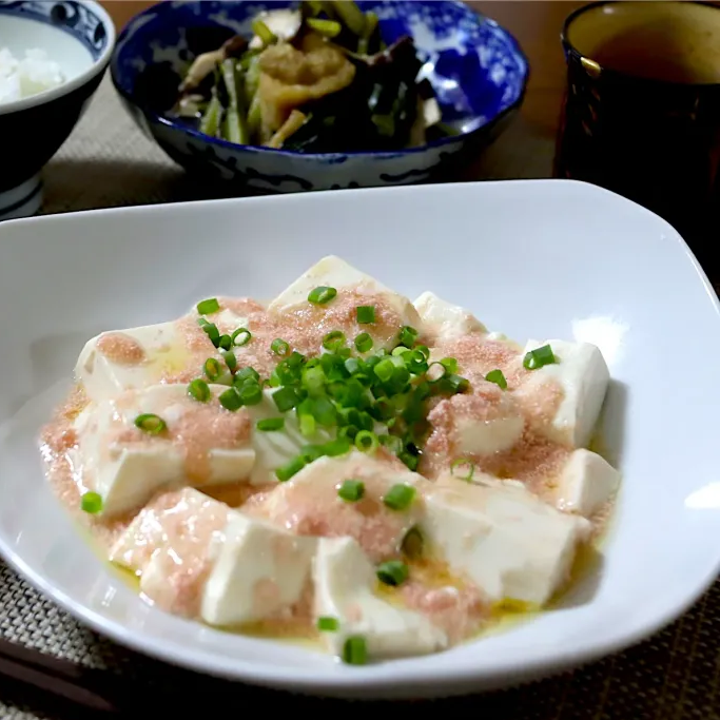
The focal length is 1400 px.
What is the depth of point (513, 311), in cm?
43.8
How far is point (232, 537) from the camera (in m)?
0.340
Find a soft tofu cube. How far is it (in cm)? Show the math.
Pixel: (160, 453)
Edges: (70, 455), (249, 434)
Apparent span = √((249 − 70)² + (455 − 434)²) = 180 px
Physical span ≈ 4.8 cm
Distance = focal length × physical span ÷ apparent span = 1400 × 4.8 ÷ 180 = 37.3 cm
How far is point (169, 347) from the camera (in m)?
0.404
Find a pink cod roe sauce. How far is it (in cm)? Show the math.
Pixel: (311, 500)
Edges: (50, 470), (568, 453)
Apparent span = √((568 − 50)² + (470 − 453)²) = 518 px
Physical span ≈ 13.8 cm
Distance = focal length × physical span ÷ apparent span = 1400 × 13.8 ÷ 518 = 37.3 cm
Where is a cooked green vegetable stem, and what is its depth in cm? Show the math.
Pixel: (234, 104)
Edges: (229, 58), (238, 143)
Apparent span = √((238 − 229)² + (143 − 58)²) = 85 px
Physical span ≈ 3.2 cm
Distance = focal length × physical span ÷ apparent span = 1400 × 3.2 ÷ 85 = 52.7 cm
